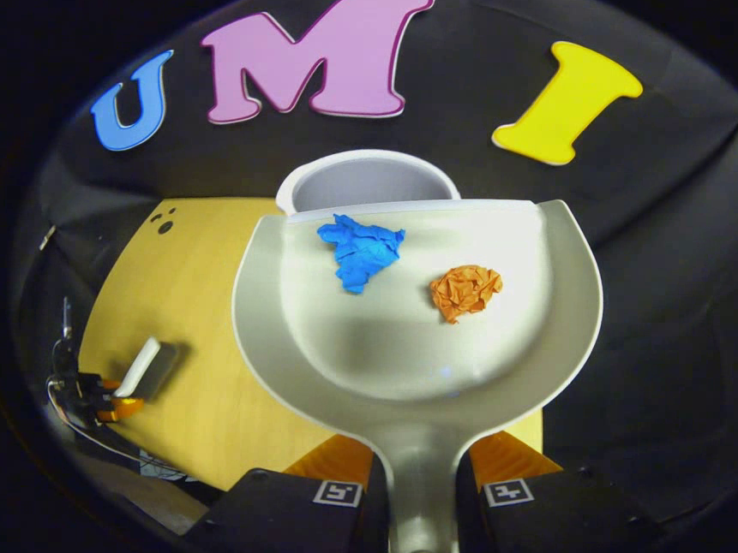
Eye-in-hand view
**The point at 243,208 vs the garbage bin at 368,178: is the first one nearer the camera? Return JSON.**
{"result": false}

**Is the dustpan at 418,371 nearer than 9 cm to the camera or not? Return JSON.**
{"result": false}

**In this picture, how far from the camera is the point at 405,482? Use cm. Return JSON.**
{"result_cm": 7.6}

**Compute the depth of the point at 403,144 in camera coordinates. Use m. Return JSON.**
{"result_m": 0.452}

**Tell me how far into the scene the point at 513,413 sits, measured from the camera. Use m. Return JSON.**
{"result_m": 0.094}

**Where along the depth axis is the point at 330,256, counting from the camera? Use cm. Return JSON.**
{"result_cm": 19.0}

